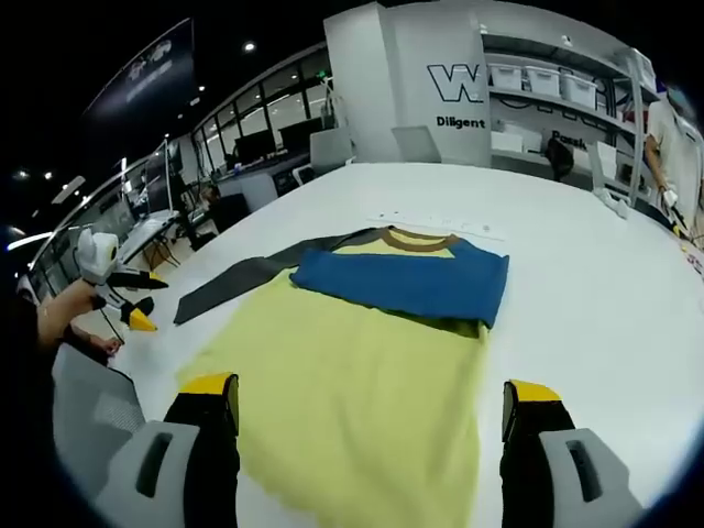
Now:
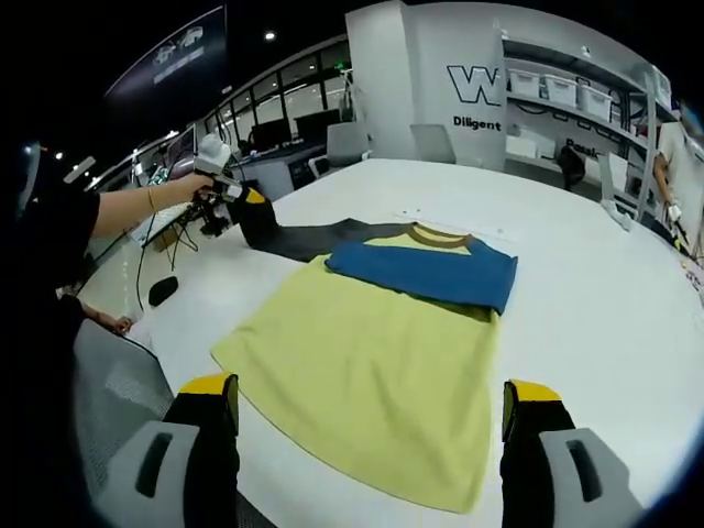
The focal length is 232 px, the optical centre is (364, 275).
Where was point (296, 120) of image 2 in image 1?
[280, 131]
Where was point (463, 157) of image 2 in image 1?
[449, 157]
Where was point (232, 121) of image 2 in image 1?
[218, 135]
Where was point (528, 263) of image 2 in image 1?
[520, 262]
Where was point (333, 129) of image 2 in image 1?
[316, 137]
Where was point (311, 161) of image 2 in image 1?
[295, 170]
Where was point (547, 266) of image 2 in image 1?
[543, 264]
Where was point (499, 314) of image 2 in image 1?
[489, 327]
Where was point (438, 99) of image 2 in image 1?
[420, 100]
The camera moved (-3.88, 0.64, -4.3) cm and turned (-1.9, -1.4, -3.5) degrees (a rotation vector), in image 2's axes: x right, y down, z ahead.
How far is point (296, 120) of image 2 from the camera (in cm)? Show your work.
Same point in image 1: (280, 131)
Lens distortion: too large to triangulate
Depth ≈ 319.6 cm
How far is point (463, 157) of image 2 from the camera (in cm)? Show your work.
Same point in image 1: (449, 157)
Lens distortion: too large to triangulate
Depth ≈ 220.6 cm
